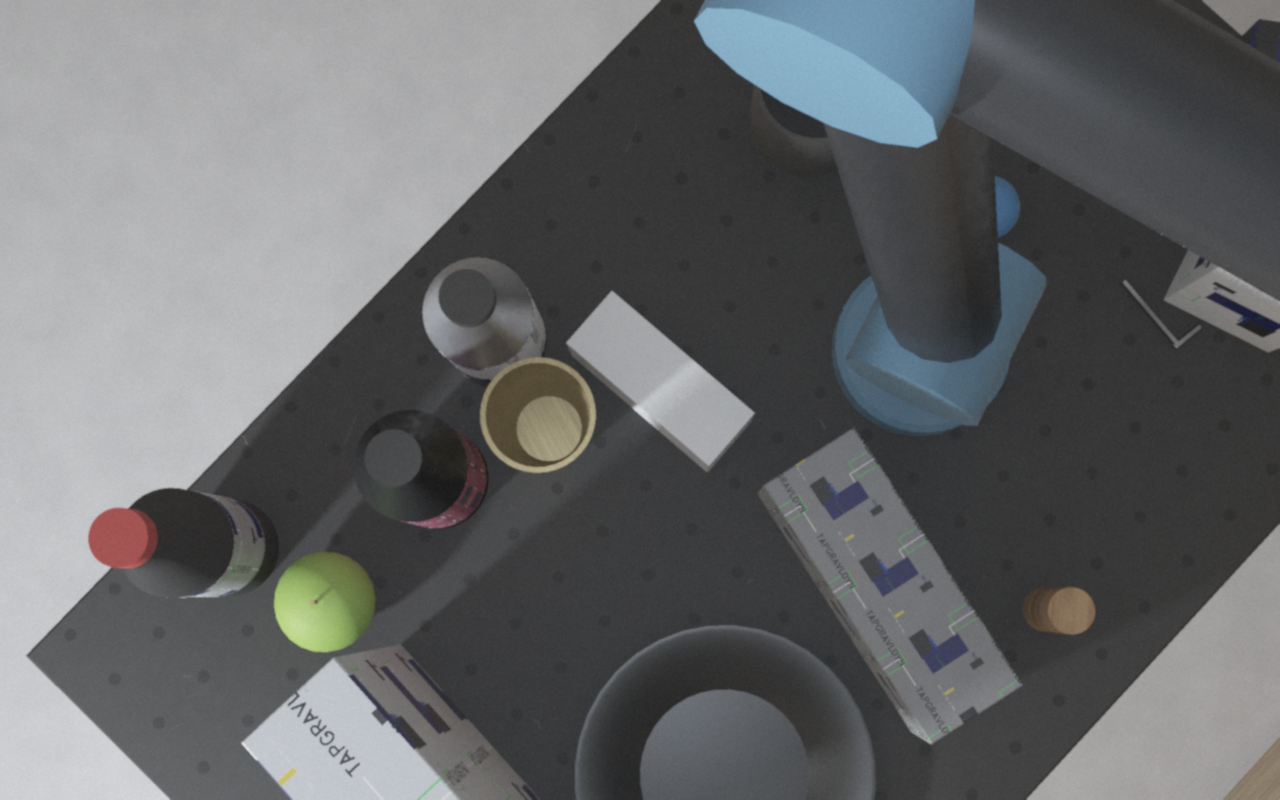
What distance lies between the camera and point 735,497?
1.137 metres

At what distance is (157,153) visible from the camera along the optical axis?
190.3 cm

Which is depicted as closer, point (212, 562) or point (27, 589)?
point (212, 562)

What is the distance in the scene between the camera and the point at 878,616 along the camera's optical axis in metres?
1.034

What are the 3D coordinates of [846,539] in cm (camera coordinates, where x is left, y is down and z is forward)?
(-11.7, 7.9, 103.9)

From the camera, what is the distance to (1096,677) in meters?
1.120

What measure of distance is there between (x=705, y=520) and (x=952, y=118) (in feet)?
1.778

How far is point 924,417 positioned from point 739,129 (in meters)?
0.219

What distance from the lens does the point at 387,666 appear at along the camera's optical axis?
1.027 m

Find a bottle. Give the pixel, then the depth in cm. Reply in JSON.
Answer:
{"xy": [420, 470], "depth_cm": 96.2}

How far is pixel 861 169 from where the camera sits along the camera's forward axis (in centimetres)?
67.8

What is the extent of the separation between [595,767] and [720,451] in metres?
0.208

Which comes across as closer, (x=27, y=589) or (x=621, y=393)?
(x=621, y=393)

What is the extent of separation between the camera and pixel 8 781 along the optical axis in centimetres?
184.0

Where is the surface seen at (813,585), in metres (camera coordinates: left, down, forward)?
(-0.107, 0.114, 1.130)

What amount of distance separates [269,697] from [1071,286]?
22.04 inches

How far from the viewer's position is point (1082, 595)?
1048mm
